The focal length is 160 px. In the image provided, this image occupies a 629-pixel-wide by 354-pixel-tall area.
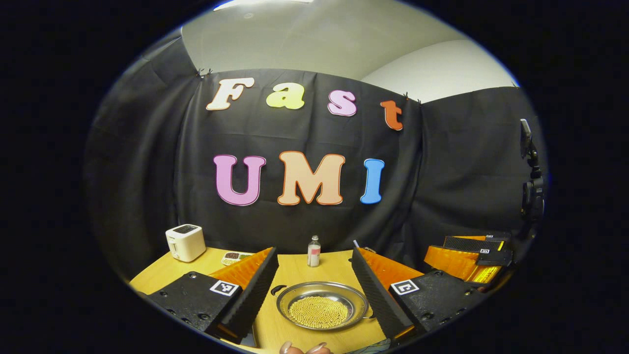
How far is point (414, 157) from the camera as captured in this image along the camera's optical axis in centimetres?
85.4

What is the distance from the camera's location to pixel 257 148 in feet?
2.525

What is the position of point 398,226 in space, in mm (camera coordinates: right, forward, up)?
(562, 906, -354)

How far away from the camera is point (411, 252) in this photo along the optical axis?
2.711ft

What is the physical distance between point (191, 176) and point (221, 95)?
23.49 inches

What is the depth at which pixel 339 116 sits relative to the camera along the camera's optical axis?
0.809 m

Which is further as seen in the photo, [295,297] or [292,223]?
[292,223]

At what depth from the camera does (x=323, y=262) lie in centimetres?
69.6

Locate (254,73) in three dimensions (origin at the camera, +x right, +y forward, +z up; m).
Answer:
(-0.387, 0.736, 0.777)

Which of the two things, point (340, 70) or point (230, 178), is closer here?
point (230, 178)

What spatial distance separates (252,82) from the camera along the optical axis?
73.5 centimetres

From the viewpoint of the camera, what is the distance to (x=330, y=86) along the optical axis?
788 millimetres

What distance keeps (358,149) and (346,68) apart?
59.60 inches

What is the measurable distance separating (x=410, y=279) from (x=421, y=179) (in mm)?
1016

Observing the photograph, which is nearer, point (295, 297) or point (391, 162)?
point (295, 297)

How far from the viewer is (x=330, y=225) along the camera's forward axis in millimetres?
830

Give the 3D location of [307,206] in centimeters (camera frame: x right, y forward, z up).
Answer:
(-3.7, 80.9, -15.6)

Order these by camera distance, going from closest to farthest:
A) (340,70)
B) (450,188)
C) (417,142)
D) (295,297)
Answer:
1. (295,297)
2. (450,188)
3. (417,142)
4. (340,70)

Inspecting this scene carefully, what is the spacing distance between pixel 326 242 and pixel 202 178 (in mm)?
823

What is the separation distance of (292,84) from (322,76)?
0.205m

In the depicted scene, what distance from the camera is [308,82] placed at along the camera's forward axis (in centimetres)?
76.2

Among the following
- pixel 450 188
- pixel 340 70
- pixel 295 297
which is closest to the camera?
pixel 295 297

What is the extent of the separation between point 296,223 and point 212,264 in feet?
1.671
